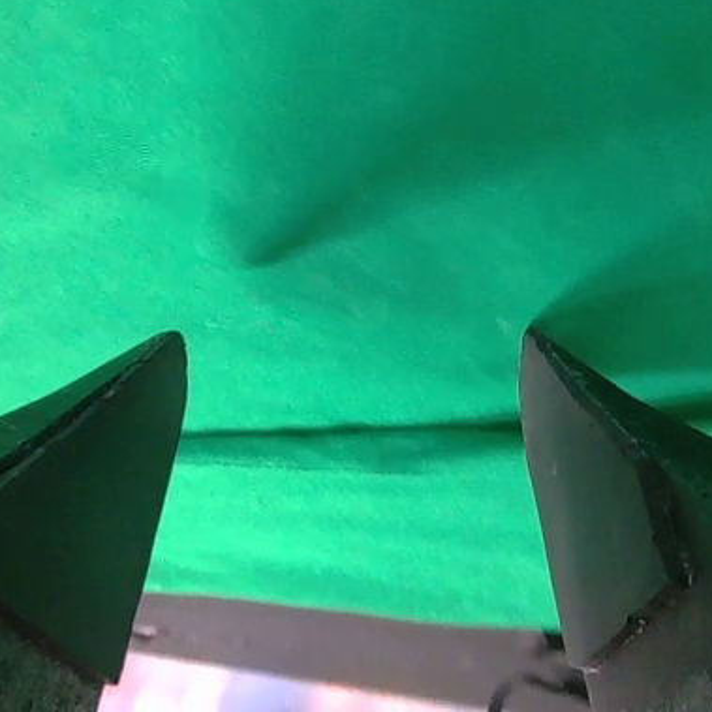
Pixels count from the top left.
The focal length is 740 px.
Input: Please tell me the depth of the green cloth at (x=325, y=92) as seen from the camera.
Output: 11.9 centimetres
Input: Looking at the image, how far left or right of the fingertips is the green cloth?
Output: left: 0.3 centimetres
